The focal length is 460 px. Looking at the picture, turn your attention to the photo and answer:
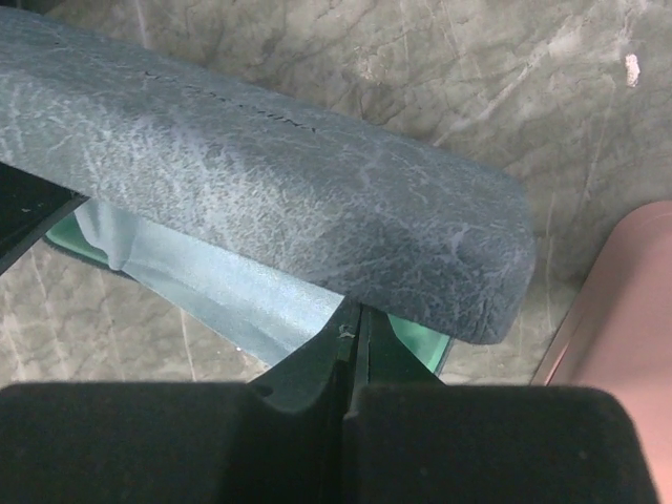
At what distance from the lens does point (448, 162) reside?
10.9 centimetres

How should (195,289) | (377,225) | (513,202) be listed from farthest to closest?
(195,289) → (513,202) → (377,225)

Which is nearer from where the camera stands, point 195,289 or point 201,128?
point 201,128

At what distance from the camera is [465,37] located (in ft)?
0.425

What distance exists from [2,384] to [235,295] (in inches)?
6.67

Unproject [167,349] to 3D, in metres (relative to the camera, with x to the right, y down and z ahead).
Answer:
(-0.075, 0.044, 0.214)

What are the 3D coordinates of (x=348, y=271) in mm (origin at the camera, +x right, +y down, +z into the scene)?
(2, 3, 74)

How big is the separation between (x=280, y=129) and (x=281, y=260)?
0.099 ft

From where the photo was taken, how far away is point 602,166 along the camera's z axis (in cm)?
13.0

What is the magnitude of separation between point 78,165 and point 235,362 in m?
0.137

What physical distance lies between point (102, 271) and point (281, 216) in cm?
16.4

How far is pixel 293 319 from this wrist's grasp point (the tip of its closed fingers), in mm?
37

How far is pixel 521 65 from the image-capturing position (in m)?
0.127

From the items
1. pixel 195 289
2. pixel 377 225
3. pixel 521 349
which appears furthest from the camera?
pixel 195 289

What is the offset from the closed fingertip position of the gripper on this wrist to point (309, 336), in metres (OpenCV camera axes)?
(-0.019, 0.014, 0.026)

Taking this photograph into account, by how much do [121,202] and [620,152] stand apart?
131mm

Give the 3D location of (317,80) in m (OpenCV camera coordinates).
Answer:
(-0.006, -0.055, 0.148)

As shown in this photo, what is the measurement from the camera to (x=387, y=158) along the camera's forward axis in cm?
9.6

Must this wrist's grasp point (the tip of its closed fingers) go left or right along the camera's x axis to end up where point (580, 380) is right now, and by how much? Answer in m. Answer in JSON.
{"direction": "right", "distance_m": 0.062}

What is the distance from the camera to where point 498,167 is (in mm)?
140

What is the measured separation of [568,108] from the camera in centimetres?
12.7

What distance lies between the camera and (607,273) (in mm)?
125

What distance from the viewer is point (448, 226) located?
0.070m

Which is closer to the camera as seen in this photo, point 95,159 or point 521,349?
point 95,159

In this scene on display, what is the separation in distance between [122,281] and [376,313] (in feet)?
0.436

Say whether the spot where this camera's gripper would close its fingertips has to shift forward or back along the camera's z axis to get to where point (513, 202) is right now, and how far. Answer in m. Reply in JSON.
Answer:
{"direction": "back", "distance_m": 0.056}

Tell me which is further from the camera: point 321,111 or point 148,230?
point 148,230
